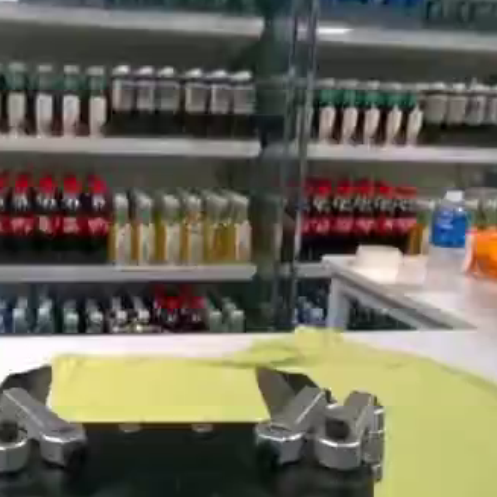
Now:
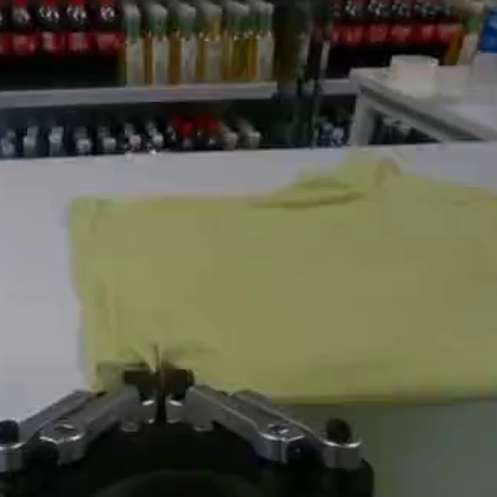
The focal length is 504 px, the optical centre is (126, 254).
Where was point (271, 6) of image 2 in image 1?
[246, 200]
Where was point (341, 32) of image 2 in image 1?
[310, 223]
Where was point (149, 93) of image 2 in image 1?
[136, 272]
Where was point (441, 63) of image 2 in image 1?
[404, 252]
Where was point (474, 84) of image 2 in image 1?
[435, 273]
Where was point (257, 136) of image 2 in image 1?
[240, 314]
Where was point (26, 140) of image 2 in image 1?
[15, 312]
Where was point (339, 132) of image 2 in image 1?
[319, 312]
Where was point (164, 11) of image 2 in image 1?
[150, 201]
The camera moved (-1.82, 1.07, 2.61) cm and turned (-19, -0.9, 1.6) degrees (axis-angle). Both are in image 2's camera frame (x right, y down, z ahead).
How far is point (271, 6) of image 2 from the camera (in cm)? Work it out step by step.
In image 1: (246, 200)
Lens distortion: small
Corrected for the turn = (246, 200) rotated by (19, 0.9, -1.6) degrees = (263, 13)
Parallax in x = 263 - 271 = -8 px, too small to triangulate
Estimated depth: about 132.7 cm
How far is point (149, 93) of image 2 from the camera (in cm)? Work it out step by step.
In image 1: (136, 272)
Lens distortion: small
Corrected for the turn = (136, 272) rotated by (19, 0.9, -1.6) degrees = (143, 100)
Parallax in y = 100 - 93 = 7 px, too small to triangulate
Estimated depth: about 135.8 cm
